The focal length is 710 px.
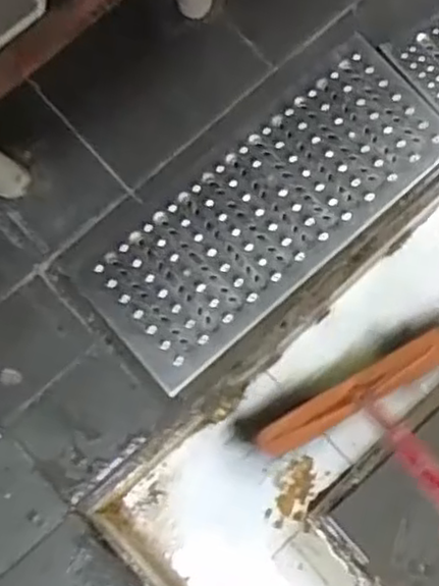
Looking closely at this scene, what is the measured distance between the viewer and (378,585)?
37.61 inches

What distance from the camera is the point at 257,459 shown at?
108.7 centimetres

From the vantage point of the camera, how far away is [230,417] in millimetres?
1090

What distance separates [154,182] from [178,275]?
0.15 meters

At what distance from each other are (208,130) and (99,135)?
16.2 centimetres

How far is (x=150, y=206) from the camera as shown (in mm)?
1060

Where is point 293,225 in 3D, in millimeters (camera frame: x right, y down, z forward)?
(110, -97, 1030)

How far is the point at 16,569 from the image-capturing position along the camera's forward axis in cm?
100.1

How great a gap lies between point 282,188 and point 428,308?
30.7 cm

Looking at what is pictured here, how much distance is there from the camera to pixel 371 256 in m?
1.08

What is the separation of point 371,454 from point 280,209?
0.38 metres

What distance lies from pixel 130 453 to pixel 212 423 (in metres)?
0.14

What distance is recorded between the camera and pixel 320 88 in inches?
41.88

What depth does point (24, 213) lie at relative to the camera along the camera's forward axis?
1100mm

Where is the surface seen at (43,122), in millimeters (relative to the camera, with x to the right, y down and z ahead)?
(-256, -252, 1120)

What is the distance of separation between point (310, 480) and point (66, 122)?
0.65m

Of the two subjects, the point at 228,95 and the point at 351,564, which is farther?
the point at 228,95

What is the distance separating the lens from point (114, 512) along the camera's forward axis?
1.09m

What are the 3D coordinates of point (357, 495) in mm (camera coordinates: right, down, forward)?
(192, 282, 969)
